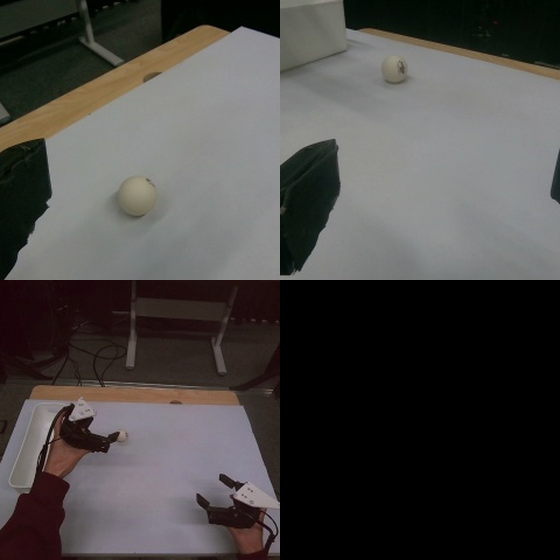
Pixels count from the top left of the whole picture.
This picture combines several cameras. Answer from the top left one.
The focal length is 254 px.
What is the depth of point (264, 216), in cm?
25.8
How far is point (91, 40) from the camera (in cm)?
170.0
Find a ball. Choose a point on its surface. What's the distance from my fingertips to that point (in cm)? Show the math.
Where the fingertips would meet: at (173, 154), depth ≈ 11.2 cm
Ball: at (136, 196), depth ≈ 24.1 cm
Ahead = object depth - fingertip depth = 24.1 - 11.2 = 12.9 cm
Right of the fingertips ≈ -2.2 cm
Down from the fingertips ≈ 4.7 cm
Distance = √(ahead² + right² + down²) = √(12.9² + (-2.2)² + 4.7²) = 13.9 cm
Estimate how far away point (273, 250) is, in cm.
23.6
